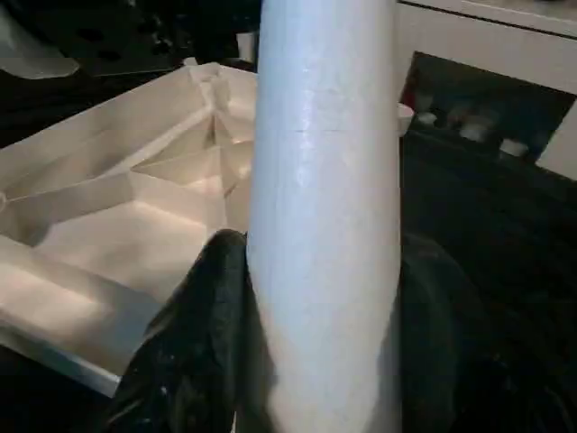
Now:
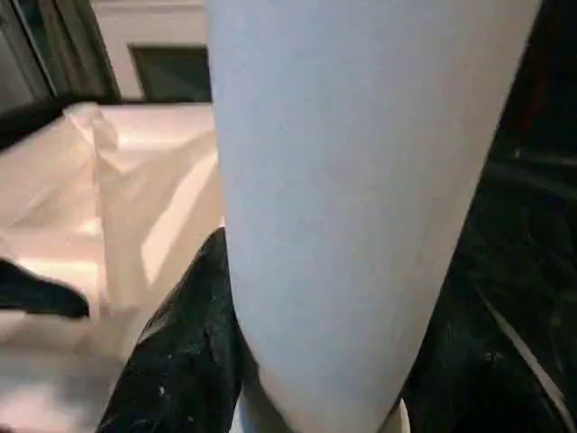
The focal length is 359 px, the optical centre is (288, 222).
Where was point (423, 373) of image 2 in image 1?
on the gripper
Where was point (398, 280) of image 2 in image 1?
out of view
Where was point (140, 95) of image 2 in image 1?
[248, 55]
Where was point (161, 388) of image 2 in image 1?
on the gripper
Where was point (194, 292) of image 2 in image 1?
on the gripper
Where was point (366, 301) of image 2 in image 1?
out of view
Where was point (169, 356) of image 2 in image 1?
on the gripper
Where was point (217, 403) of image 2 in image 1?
on the gripper
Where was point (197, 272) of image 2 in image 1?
on the gripper
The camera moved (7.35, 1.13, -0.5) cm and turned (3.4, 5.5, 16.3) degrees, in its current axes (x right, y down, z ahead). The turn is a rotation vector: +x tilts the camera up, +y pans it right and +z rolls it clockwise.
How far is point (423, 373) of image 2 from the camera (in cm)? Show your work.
Match in image 1: it moves with the camera, so can't triangulate
Estimated depth ≈ 7.3 cm
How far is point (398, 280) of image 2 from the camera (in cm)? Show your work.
Match in image 1: out of view, so can't triangulate
Estimated depth ≈ 5.8 cm
